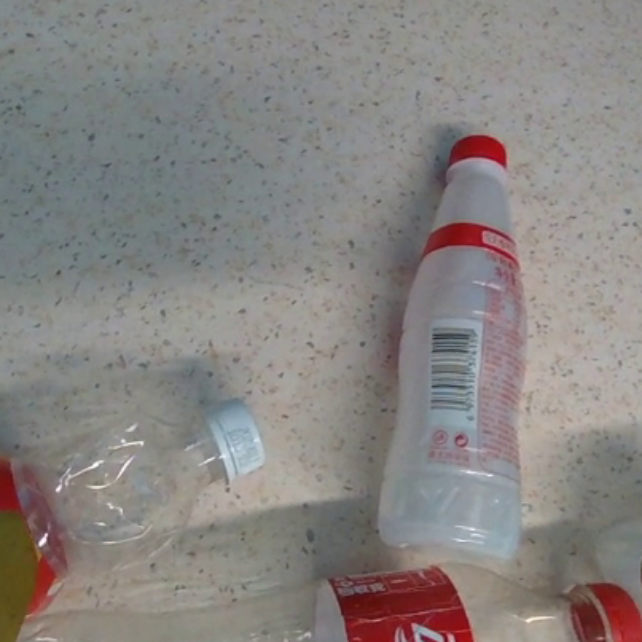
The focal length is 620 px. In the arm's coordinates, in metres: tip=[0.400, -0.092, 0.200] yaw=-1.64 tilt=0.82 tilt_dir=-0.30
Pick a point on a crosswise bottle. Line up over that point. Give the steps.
Crosswise bottle: at (408, 641)
Going straight down, the gripper lands at: (235, 535)
Error right in the image ≈ 0.056 m
Error up in the image ≈ -0.034 m
Image right, in the arm's axes = (cos(yaw), sin(yaw)) = (cos(-1.64), sin(-1.64)) = (-0.069, -0.998)
Image up, in the arm's axes = (-sin(yaw), cos(yaw)) = (0.998, -0.069)
Move = error right · image right + error up · image up = 0.056 · (-0.069, -0.998) + (-0.034) · (0.998, -0.069) = (-0.038, -0.054) m
New position = tip + move = (0.400, -0.092) + (-0.038, -0.054) = (0.362, -0.146) m
Length of the move = √((-0.038)² + (-0.054)²) = 0.066 m
Lined up already (within 0.02 m)? 0.066 ≥ 0.02, so no
